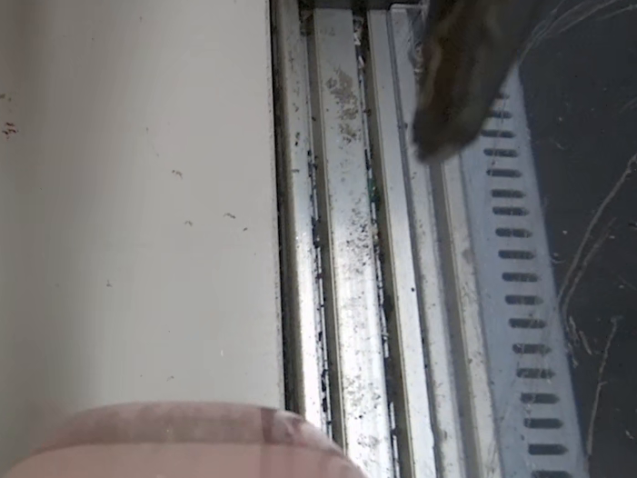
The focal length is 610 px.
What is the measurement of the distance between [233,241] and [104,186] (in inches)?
2.70

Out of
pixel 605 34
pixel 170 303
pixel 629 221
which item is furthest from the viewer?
pixel 605 34

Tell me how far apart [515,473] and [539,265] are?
0.097 meters

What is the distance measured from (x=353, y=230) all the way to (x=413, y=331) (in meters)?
0.055

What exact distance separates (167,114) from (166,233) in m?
0.063

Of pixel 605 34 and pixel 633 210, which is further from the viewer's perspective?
pixel 605 34

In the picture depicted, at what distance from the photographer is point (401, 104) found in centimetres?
34.8

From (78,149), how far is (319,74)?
0.134m

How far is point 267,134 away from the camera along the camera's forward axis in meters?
0.327

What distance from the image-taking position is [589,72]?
0.385 metres

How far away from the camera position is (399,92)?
1.155 feet

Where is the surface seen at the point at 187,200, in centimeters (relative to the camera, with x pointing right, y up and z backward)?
(-6.7, 1.7, -30.1)

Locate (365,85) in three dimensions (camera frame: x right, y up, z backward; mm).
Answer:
(21, 76, -362)

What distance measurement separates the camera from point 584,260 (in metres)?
0.337

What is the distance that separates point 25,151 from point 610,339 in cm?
29.6

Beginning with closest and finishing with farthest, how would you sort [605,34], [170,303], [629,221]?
1. [170,303]
2. [629,221]
3. [605,34]

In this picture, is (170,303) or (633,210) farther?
(633,210)

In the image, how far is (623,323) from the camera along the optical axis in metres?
0.328

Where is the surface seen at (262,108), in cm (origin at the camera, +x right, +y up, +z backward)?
(-3.3, 6.2, -33.2)

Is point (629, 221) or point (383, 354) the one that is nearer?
point (383, 354)

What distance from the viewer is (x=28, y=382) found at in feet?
0.806

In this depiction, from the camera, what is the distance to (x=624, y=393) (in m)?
0.313

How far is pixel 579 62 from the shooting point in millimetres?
386
